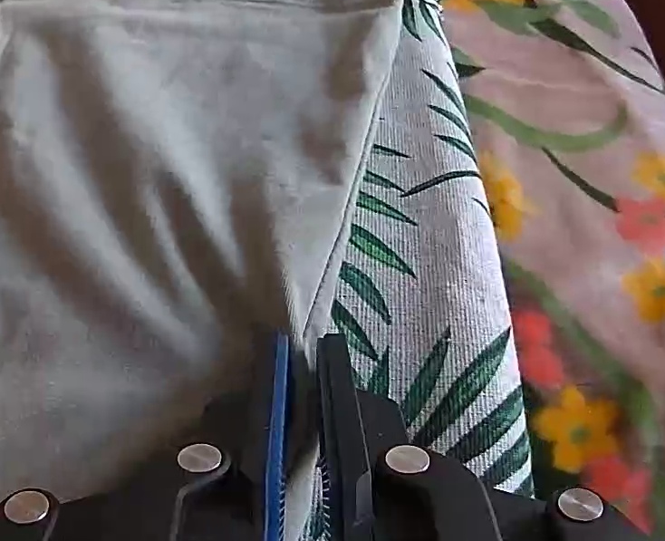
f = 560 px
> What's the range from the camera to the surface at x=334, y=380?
roughly 10.5 centimeters
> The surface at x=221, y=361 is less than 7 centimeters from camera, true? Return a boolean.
false
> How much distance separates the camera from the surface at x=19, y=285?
roughly 14.1 centimeters
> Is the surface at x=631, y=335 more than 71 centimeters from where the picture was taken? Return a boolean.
false
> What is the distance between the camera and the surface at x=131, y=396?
roughly 12.4 centimeters
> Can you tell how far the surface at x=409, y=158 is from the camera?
roughly 17.3 centimeters
